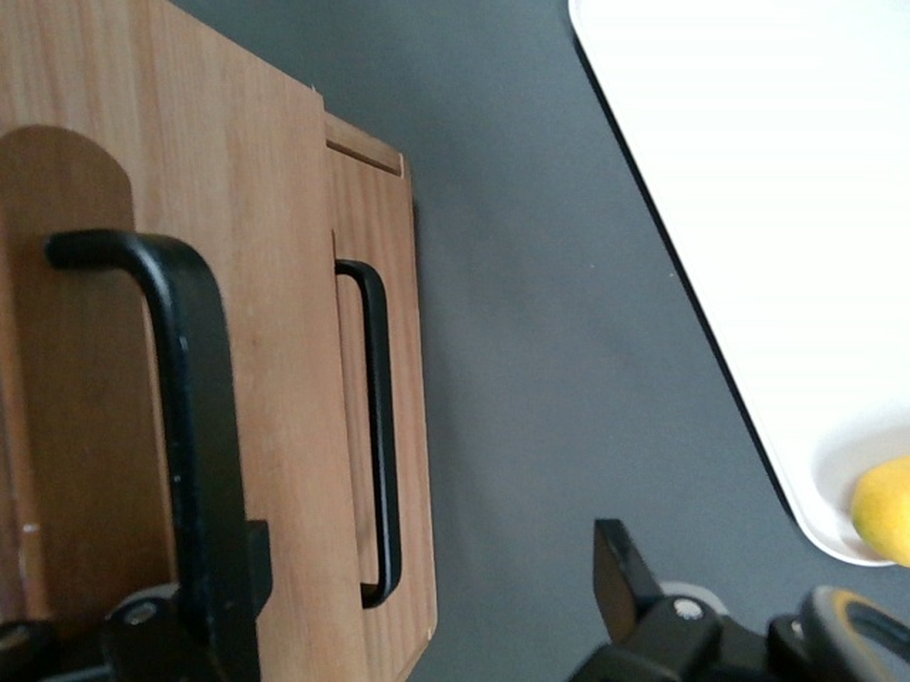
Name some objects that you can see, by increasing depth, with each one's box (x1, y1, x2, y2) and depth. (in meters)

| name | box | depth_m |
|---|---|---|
| wooden cabinet | [0, 0, 435, 682] | 0.145 |
| white tray | [570, 0, 910, 565] | 0.304 |

